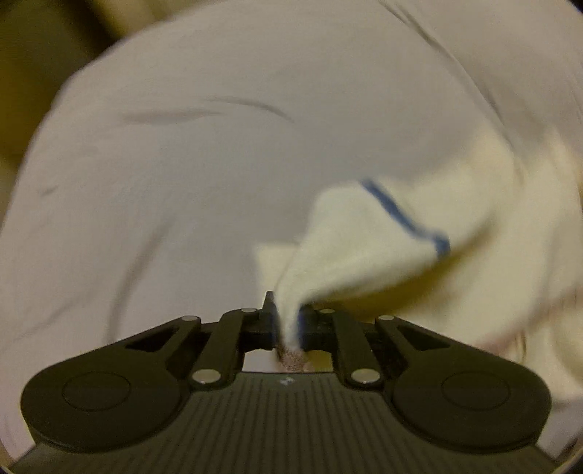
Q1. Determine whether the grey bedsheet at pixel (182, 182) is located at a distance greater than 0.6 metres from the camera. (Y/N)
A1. N

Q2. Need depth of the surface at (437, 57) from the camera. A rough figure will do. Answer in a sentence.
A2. The depth at the surface at (437, 57) is 0.33 metres.

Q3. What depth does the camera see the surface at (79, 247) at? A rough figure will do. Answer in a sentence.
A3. The surface at (79, 247) lies at roughly 0.33 metres from the camera.

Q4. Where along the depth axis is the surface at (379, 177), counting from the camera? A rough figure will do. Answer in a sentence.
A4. The surface at (379, 177) has a depth from the camera of 0.27 metres.

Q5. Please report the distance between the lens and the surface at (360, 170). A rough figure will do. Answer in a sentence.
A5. From the viewpoint of this photo, the surface at (360, 170) is 0.28 metres away.

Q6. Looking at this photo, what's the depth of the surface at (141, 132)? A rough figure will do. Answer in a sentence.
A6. Measured from the camera, the surface at (141, 132) is 0.40 metres away.

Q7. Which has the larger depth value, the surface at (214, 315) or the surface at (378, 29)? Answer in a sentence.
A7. In this photo, of the surface at (214, 315) and the surface at (378, 29), the more distant one is the surface at (378, 29).

